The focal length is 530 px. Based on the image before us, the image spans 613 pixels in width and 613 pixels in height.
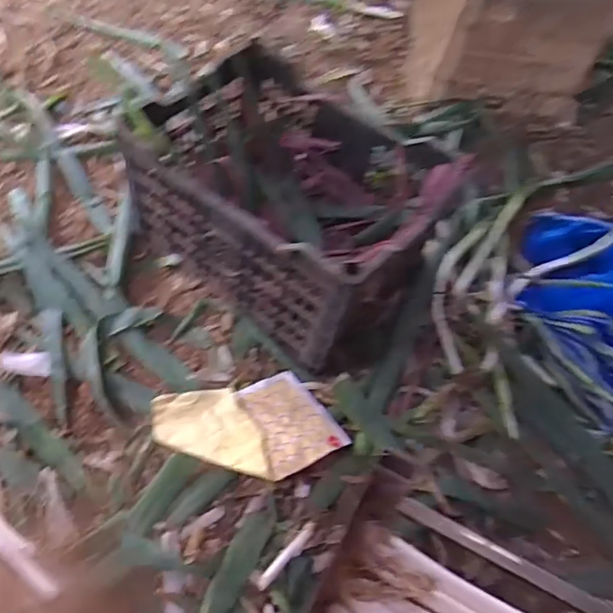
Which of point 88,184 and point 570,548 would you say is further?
point 88,184

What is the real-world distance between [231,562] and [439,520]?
0.920 ft

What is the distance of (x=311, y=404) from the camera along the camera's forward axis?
80.4 centimetres

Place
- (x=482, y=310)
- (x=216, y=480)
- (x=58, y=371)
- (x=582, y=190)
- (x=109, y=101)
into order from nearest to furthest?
(x=216, y=480)
(x=58, y=371)
(x=482, y=310)
(x=109, y=101)
(x=582, y=190)

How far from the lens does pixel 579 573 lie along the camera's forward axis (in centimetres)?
80.1

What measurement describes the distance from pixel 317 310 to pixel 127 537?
1.327 ft

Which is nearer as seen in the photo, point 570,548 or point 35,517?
point 35,517

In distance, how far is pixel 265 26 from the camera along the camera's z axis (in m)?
1.456

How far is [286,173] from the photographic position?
1.050 m

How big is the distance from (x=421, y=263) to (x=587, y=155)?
0.522m

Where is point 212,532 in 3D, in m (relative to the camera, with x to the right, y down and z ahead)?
(-0.135, 0.320, 0.722)

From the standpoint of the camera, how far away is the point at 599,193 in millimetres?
1280

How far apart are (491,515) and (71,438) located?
2.118 feet

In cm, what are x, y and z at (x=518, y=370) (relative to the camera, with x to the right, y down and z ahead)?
(34.7, 10.8, 92.5)

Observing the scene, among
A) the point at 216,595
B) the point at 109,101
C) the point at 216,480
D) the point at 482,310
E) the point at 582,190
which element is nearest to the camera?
the point at 216,595

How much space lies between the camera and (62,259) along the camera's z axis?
0.892 meters

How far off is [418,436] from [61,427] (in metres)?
0.554

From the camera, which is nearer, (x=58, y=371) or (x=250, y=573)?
(x=250, y=573)

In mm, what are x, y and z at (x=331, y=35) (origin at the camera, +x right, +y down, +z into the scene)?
(59, -737, 1468)

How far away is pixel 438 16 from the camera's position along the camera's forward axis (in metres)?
1.264

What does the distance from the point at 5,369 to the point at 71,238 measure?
28.8 centimetres

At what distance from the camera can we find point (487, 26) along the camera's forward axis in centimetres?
113.3

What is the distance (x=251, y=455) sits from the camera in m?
0.734
